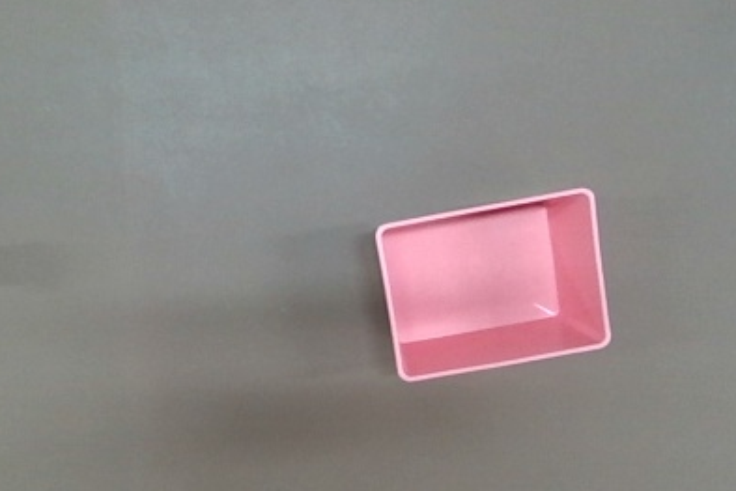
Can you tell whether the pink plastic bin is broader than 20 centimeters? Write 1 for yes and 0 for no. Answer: 0
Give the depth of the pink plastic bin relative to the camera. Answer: 54.5 centimeters
